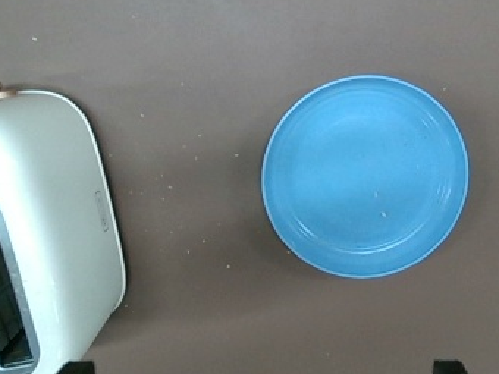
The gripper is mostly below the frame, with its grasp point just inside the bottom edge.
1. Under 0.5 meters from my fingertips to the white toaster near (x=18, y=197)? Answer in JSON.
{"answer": true}
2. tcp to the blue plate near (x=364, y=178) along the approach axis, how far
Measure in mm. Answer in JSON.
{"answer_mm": 396}
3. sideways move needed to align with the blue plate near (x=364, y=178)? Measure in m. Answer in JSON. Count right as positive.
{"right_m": 0.070}
